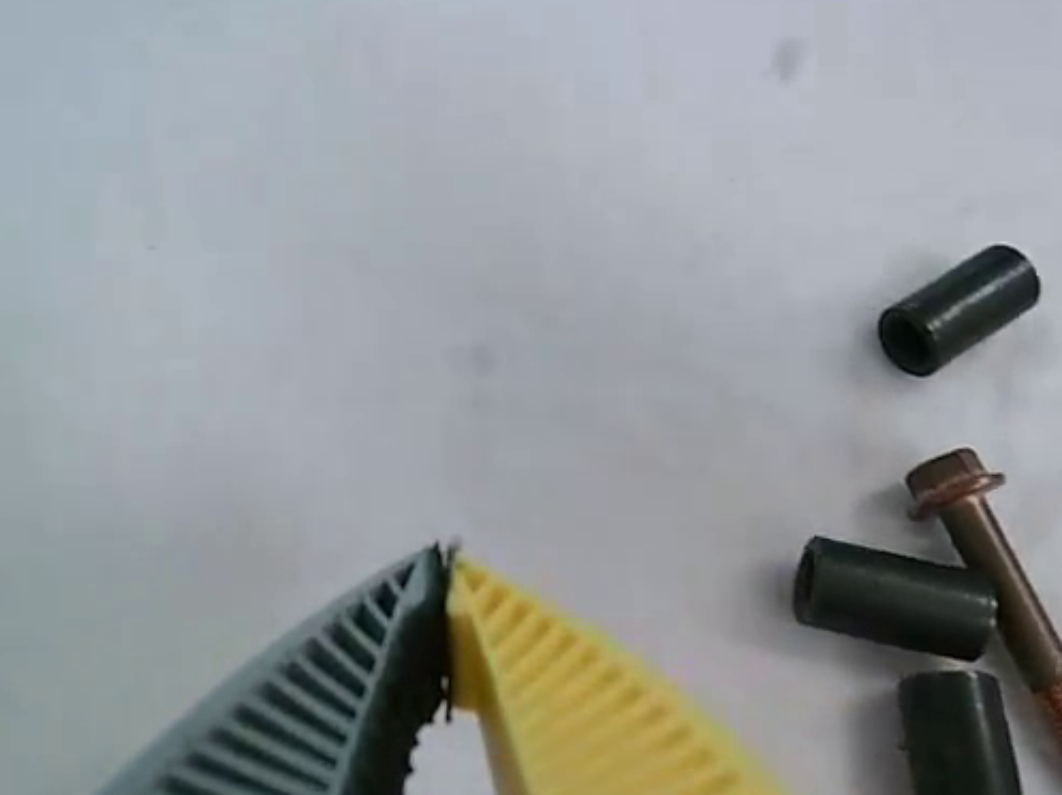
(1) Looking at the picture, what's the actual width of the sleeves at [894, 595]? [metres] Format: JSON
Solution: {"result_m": 0.018}
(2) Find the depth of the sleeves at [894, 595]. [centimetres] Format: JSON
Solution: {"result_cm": 18.9}
